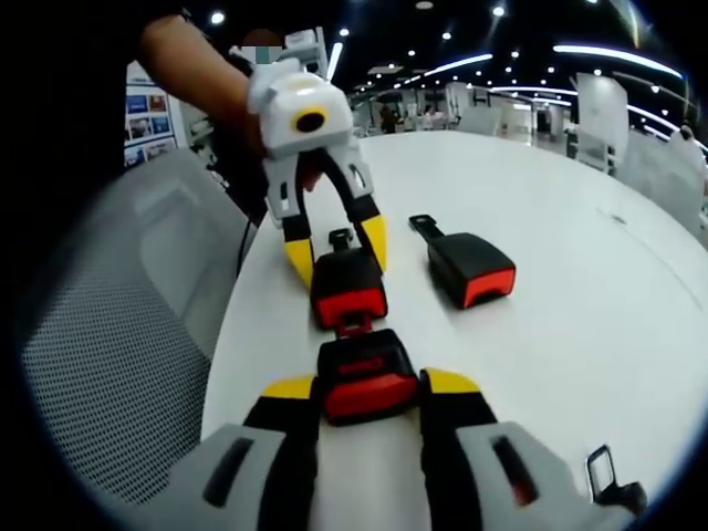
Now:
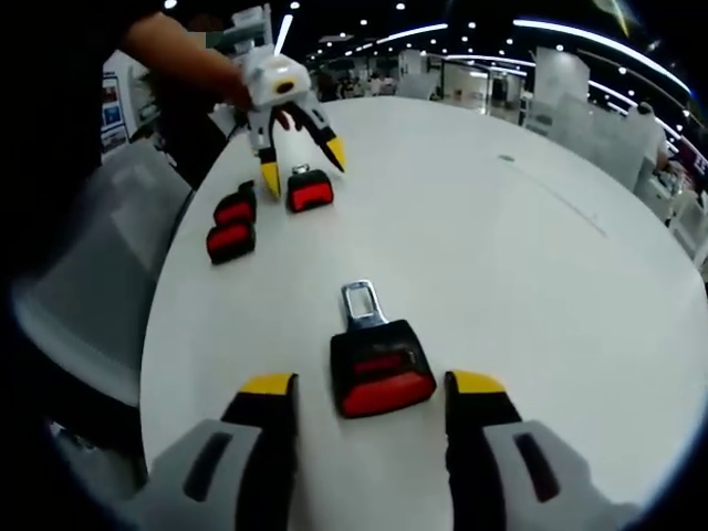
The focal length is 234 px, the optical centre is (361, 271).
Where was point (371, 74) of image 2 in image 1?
[420, 108]
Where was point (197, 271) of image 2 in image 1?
hidden
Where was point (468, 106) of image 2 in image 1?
[516, 141]
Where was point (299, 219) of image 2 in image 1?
[470, 325]
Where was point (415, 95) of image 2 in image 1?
[479, 131]
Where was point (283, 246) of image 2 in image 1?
hidden
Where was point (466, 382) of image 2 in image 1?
on the gripper
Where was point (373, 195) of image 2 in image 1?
[546, 283]
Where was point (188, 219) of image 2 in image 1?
[252, 279]
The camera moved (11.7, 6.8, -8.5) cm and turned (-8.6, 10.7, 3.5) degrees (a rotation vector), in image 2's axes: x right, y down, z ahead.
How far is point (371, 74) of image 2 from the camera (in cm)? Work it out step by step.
Match in image 1: (420, 108)
Lens distortion: too large to triangulate
Estimated depth ≈ 416.0 cm
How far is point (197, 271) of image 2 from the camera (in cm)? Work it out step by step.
Match in image 1: hidden, so can't triangulate
Estimated depth ≈ 20.5 cm
